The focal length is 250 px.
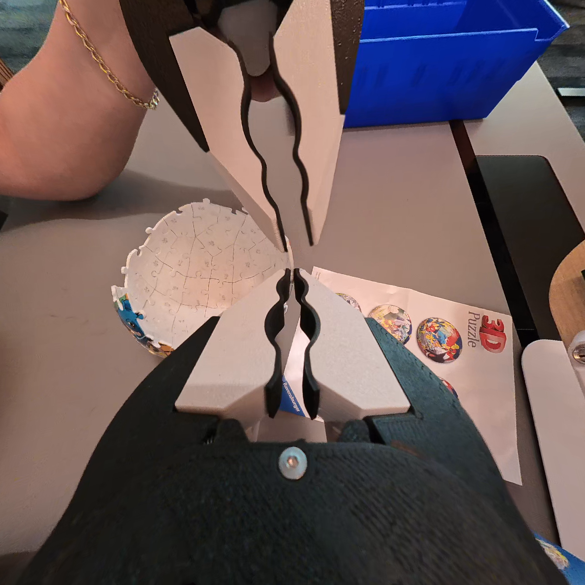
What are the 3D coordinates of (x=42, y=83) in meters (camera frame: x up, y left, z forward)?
(0.168, 0.201, 0.197)

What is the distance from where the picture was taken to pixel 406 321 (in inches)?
9.86

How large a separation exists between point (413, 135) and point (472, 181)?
105mm

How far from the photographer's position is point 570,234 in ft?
0.95

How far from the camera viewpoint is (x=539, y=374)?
0.23m

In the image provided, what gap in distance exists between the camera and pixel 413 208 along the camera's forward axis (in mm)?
305

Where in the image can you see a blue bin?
(443, 63)

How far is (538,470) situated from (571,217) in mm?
290

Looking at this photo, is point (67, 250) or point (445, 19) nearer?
point (67, 250)

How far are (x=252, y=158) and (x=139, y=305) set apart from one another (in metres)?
0.15

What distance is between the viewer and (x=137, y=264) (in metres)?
0.20

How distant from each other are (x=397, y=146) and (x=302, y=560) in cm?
41.8

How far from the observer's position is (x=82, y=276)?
0.896 feet

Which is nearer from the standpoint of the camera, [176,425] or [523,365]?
[176,425]

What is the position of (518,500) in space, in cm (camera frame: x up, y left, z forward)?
(-16.8, -18.2, 19.8)

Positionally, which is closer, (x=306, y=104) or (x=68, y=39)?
(x=306, y=104)

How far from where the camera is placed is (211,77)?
0.10 meters

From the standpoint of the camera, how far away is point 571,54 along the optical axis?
163.1 cm
